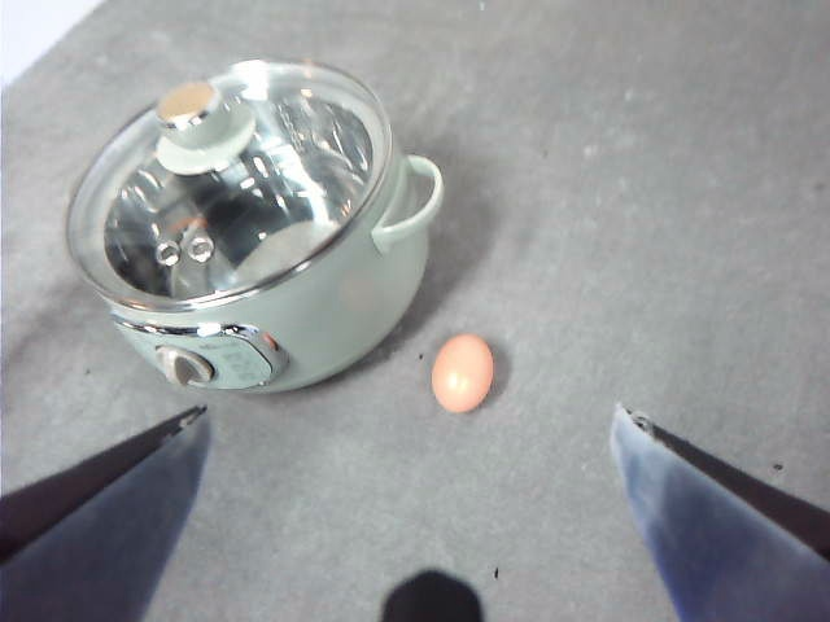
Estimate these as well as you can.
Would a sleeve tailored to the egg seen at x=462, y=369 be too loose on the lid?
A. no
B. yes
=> A. no
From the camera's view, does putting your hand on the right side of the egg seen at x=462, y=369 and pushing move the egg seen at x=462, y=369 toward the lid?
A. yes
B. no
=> A. yes
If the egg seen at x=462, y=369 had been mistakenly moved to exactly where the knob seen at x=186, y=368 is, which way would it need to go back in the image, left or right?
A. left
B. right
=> B. right
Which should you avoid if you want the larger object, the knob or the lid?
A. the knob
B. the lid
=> A. the knob
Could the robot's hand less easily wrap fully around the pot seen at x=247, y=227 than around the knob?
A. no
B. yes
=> B. yes
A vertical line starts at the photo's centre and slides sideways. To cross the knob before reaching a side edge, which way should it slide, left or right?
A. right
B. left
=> B. left
